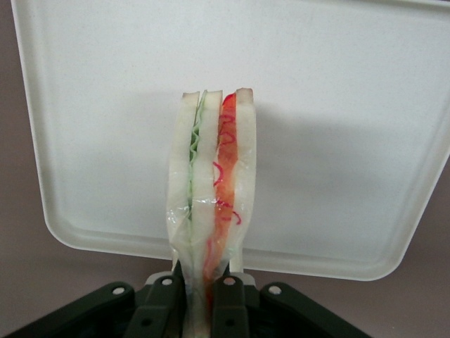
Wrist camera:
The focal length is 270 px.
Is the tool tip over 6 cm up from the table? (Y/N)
Y
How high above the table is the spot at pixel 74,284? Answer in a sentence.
Relative to the table, the height of the spot at pixel 74,284 is 0 cm.
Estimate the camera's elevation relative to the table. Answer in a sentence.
The lens's height over the table is 25 cm.
